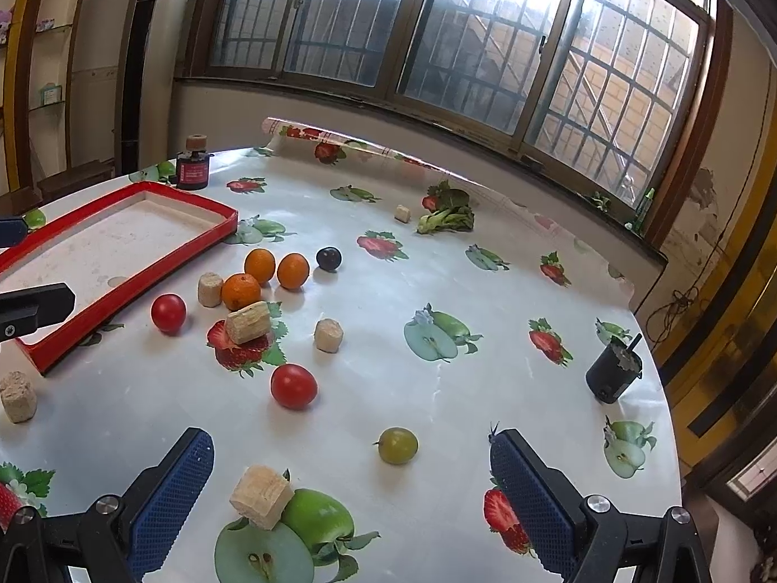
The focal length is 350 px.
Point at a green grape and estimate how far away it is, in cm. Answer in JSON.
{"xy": [398, 443], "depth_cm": 22.4}
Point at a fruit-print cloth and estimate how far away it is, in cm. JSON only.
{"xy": [460, 332], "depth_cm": 36.6}
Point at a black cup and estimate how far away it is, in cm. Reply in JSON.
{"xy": [619, 365], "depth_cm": 31.2}
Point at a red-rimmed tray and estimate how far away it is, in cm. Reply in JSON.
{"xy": [140, 231], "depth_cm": 36.7}
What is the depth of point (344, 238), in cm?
46.0
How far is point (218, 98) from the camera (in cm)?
152.6
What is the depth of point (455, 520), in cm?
20.7
